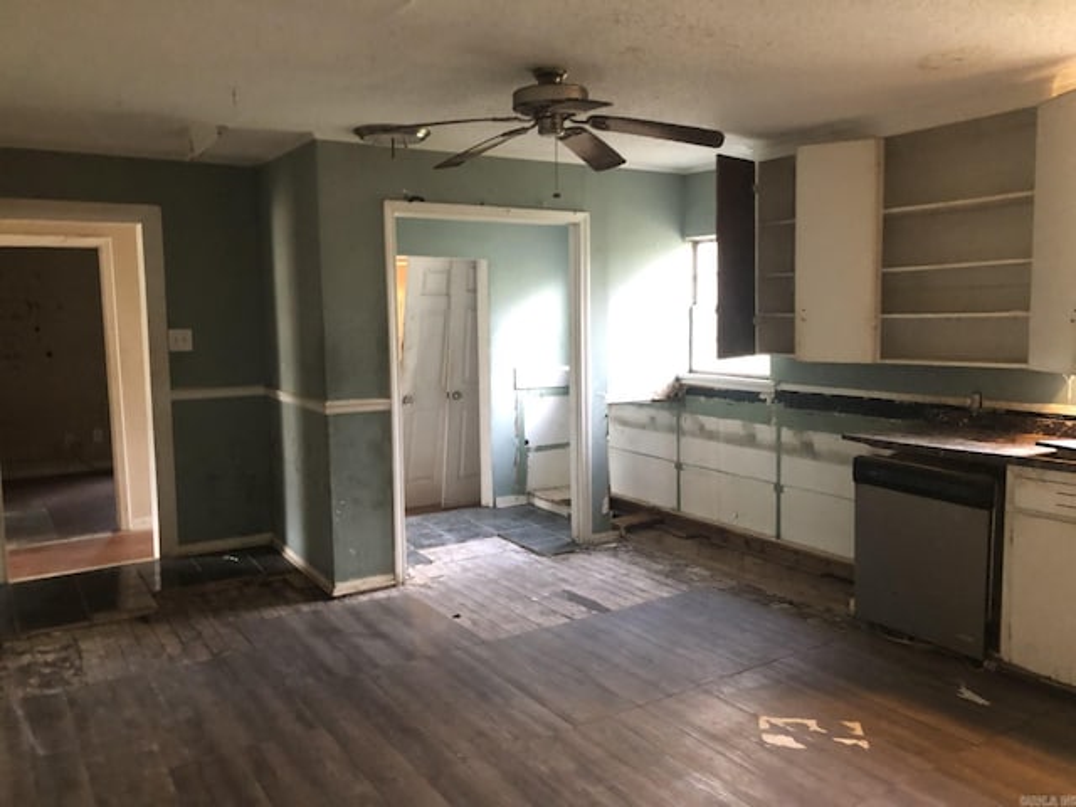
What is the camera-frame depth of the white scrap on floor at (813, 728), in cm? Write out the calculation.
Edge pixels: (758, 730), (867, 737)
Real size across the view ≈ 37.4 cm
Apparent size = √((867 − 758)² + (737 − 730)²) = 109 px
Focal length ≈ 870 px
Depth = focal length × real size ÷ apparent size = 870 × 37.4 ÷ 109 = 298.5 cm
